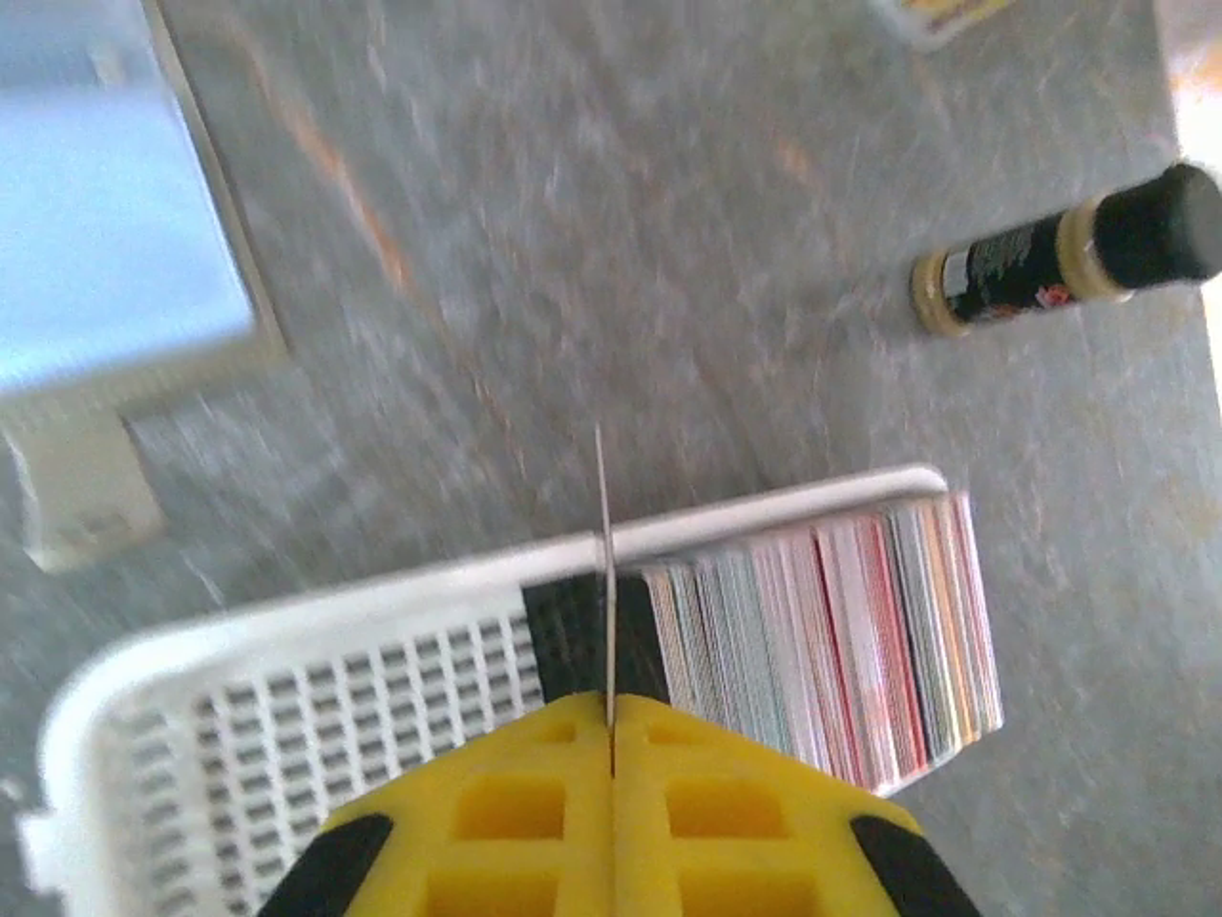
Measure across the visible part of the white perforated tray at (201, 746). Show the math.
Actual size ≈ 12.1 cm
Opposite edges: (47, 806), (541, 695)
Size in pixels = √((541 - 47)² + (806 - 695)²) = 506 px
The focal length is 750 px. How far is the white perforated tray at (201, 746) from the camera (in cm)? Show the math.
Distance = focal length · actual size / size in pixels = 750 · 12.1 / 506 = 17.9 cm
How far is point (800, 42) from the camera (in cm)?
30.0
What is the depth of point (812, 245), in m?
0.30
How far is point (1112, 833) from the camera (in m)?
0.40
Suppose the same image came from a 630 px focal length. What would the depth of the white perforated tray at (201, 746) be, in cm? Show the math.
Distance = focal length · actual size / size in pixels = 630 · 12.1 / 506 = 15.1 cm
